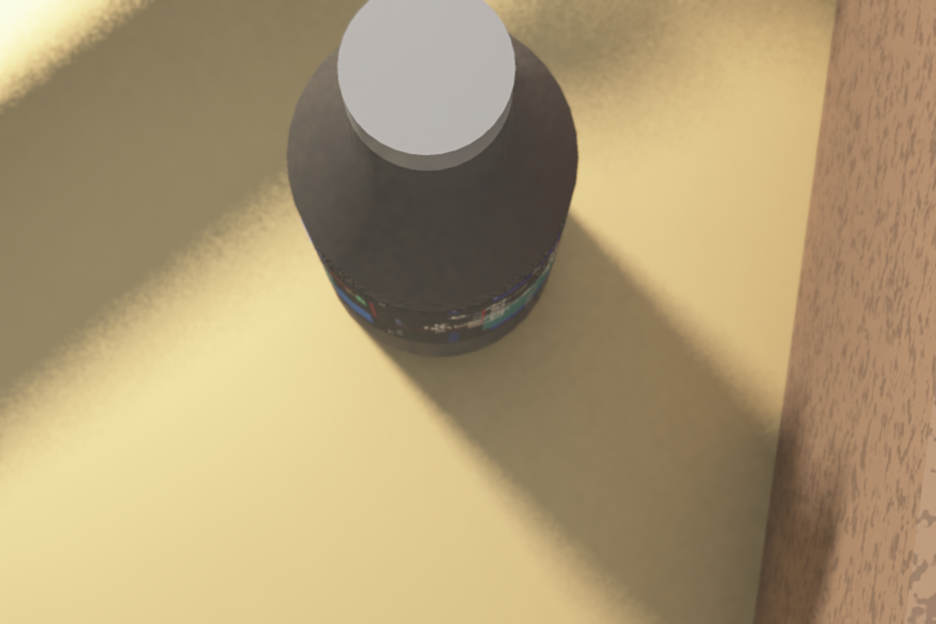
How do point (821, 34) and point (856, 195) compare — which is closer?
point (856, 195)

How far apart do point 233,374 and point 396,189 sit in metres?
0.193

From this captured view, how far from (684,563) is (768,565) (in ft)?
0.084

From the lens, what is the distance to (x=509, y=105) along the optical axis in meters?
0.439

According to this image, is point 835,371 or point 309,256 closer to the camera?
point 835,371

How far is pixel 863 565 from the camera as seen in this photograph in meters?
0.485

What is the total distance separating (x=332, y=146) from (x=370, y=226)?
1.8 centimetres

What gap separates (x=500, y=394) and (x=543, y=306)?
2.5cm

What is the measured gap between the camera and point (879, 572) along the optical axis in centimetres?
46.4

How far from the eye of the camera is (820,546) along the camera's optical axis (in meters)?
0.547

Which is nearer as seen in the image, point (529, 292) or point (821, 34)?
point (529, 292)

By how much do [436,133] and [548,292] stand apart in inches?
9.16

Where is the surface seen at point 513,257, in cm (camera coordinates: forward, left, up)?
(51.2, -0.9, 1.1)

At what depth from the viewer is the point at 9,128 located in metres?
0.662

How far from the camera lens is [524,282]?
546mm

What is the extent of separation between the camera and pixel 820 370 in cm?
59.0

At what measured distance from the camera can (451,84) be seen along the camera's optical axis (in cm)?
42.9

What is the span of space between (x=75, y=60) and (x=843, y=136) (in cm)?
20.1

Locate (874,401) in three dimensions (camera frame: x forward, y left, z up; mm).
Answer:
(501, -80, -18)

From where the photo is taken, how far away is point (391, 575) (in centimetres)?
65.1

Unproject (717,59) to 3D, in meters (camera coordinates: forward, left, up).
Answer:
(0.664, -0.065, 0.066)
